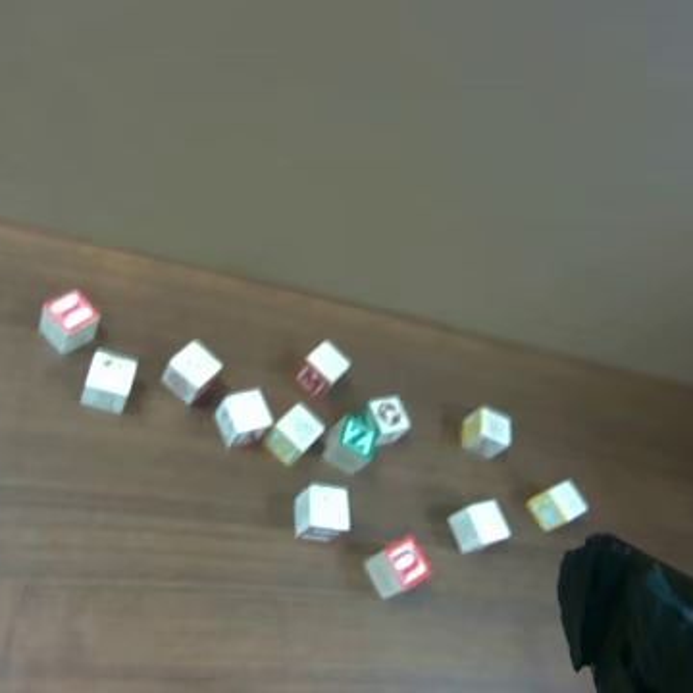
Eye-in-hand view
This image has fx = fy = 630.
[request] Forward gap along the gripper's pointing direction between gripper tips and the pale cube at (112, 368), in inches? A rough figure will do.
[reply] ~13 in
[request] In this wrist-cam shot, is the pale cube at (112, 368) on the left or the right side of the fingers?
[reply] left
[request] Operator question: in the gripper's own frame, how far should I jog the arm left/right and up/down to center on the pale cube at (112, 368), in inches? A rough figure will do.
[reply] 5 in to the left, then 5 in down
